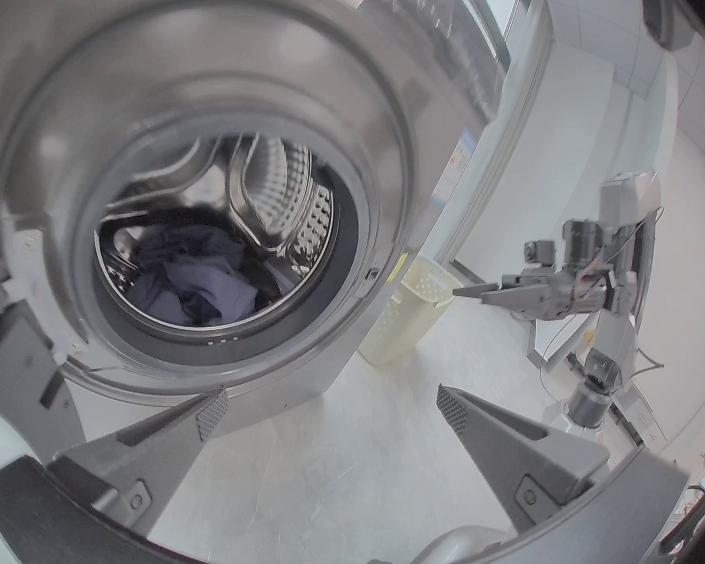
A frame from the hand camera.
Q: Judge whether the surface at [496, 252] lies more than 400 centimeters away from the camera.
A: No.
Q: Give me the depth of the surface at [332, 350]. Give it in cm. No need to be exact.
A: 43 centimeters.
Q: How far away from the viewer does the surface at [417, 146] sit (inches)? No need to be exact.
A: 9 inches.
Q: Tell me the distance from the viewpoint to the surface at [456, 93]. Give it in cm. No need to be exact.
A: 19 centimeters.
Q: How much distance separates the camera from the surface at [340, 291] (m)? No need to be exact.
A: 0.32 meters.
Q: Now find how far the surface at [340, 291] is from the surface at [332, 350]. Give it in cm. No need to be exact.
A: 16 centimeters.
